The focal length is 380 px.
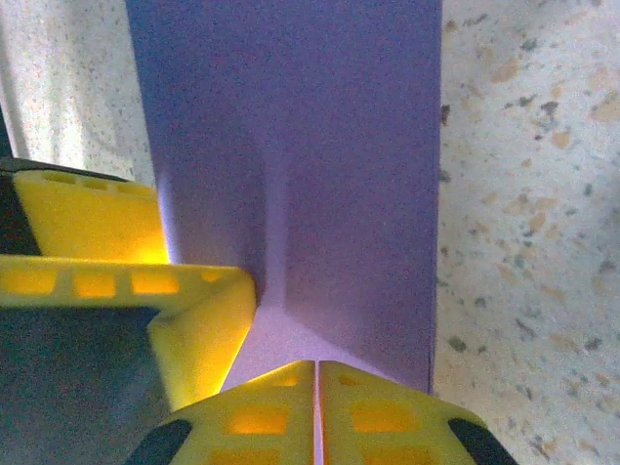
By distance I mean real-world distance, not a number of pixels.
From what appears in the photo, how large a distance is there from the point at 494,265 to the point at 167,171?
11.2 cm

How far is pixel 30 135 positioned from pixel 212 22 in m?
0.36

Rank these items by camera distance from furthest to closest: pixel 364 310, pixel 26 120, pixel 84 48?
pixel 26 120, pixel 84 48, pixel 364 310

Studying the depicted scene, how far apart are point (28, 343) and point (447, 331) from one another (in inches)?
3.13

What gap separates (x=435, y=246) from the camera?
8.1 cm

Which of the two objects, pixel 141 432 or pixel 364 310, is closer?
pixel 141 432

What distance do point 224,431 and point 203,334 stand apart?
0.02 metres

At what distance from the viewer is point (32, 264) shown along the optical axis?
0.08 metres

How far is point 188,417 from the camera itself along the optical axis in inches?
2.52

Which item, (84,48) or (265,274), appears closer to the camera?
(265,274)

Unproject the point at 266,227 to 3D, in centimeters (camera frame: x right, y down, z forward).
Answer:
(-1.3, -0.2, 11.3)

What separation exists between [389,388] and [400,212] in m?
0.04

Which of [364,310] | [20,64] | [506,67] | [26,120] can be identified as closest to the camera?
[506,67]

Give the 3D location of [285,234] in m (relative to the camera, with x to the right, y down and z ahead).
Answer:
(-0.007, 0.001, 0.109)

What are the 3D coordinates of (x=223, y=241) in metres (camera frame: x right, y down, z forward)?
(-0.029, 0.003, 0.127)

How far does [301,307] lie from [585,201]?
0.07 meters

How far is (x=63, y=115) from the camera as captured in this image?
10.41 inches

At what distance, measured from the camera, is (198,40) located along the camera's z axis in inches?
4.45

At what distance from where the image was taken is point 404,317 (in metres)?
0.09

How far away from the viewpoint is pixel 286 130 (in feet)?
0.33

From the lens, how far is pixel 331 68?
0.09 metres

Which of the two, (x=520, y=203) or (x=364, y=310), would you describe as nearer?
(x=520, y=203)

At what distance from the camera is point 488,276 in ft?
0.24
